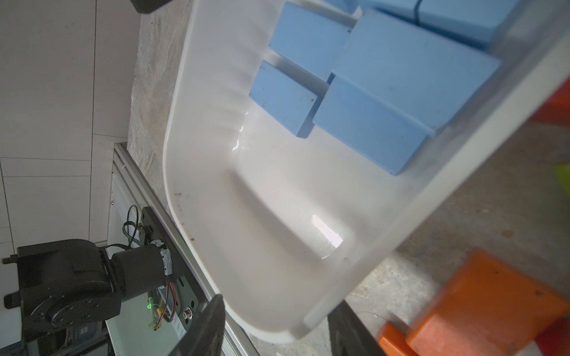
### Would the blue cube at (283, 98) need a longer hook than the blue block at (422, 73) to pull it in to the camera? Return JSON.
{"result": "yes"}

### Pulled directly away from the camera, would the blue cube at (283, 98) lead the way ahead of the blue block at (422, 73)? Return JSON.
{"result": "yes"}

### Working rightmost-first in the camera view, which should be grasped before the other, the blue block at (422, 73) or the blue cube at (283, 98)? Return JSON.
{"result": "the blue block"}

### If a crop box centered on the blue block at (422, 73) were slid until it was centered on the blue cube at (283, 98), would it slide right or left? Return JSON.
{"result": "left"}

